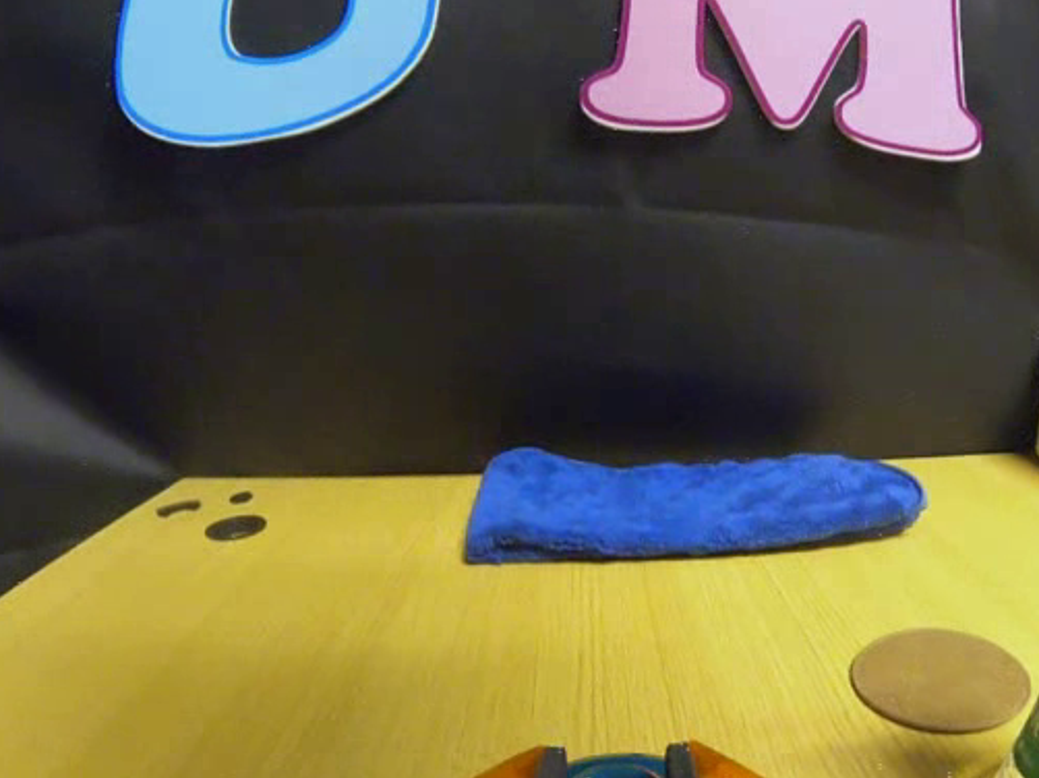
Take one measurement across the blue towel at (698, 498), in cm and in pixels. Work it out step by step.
Actual size ≈ 34.1 cm
Opposite edges: (475, 506), (922, 492)
Size in the image = √((922 - 475)² + (506 - 492)²) = 447 px
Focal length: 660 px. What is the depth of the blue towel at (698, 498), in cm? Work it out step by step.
Distance from the camera = focal length × actual size / size in the image = 660 × 34.1 / 447 = 50.3 cm
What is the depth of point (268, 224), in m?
0.471
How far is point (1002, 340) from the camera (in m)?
0.564
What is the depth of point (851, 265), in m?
0.529
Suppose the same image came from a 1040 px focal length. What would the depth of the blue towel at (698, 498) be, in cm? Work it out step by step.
Distance from the camera = focal length × actual size / size in the image = 1040 × 34.1 / 447 = 79.3 cm
